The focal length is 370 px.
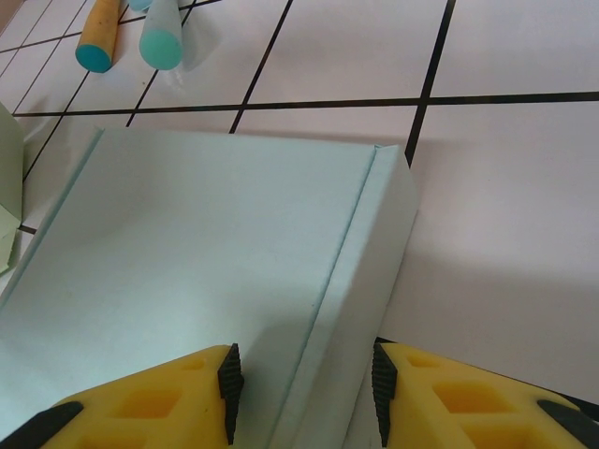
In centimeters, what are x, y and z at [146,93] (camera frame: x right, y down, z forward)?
(-10.9, -9.7, 26.2)

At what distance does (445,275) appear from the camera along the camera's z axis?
124mm

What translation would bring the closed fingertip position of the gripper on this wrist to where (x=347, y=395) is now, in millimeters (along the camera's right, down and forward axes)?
(12, 16, 17)

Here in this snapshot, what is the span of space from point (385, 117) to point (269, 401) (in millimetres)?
124

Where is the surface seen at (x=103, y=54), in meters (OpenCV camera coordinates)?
(-0.157, -0.139, 0.294)

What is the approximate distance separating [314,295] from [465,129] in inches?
3.69

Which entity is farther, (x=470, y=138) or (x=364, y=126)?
(x=364, y=126)

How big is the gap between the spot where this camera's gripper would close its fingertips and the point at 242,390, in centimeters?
1.8

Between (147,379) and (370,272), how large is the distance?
0.202ft

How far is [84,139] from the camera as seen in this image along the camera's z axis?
10.82 inches

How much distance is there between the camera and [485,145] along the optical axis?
135 mm

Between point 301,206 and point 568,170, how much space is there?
0.291 ft

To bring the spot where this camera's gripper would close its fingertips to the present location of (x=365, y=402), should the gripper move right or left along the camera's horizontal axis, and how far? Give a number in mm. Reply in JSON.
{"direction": "right", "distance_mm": 19}

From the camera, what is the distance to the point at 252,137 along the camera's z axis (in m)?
0.13

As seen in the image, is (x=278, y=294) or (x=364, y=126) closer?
(x=278, y=294)

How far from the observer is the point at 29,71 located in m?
0.39

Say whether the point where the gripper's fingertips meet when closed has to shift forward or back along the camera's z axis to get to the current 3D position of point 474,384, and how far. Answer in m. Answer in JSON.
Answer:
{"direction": "back", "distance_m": 0.024}

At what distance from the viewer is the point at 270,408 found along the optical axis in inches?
3.49

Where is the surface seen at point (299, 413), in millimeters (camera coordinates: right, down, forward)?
(0, 44, 87)

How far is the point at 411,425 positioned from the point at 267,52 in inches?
8.26

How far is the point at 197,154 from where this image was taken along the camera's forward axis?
0.454 ft

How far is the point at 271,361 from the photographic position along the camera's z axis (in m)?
0.09

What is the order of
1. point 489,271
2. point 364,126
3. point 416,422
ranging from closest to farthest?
point 416,422, point 489,271, point 364,126

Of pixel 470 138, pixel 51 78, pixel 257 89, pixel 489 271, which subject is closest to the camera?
pixel 489 271

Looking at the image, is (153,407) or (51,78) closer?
(153,407)

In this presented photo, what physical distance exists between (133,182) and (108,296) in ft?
0.15

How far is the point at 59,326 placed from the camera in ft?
0.44
